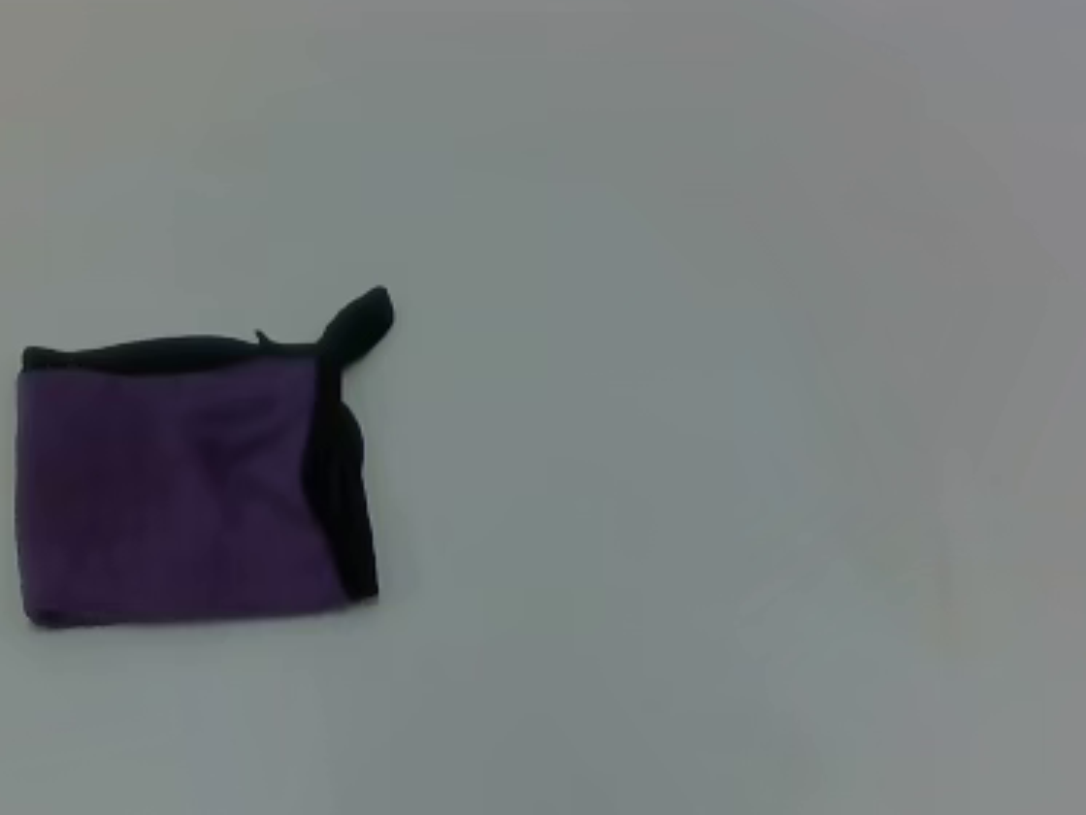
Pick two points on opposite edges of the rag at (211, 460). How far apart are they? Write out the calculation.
Actual span ≈ 11.4 cm
Edge pixels: (14, 474), (363, 451)
Span in pixels = sqrt((363 - 14)^2 + (474 - 451)^2) = 350 px
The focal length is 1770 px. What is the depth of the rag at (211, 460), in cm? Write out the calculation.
Depth = focal length * actual span / span in pixels = 1770 * 11.4 / 350 = 57.7 cm
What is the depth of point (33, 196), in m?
0.661
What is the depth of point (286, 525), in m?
0.567
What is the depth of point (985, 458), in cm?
58.3
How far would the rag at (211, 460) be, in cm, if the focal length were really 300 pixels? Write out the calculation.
Depth = focal length * actual span / span in pixels = 300 * 11.4 / 350 = 9.8 cm
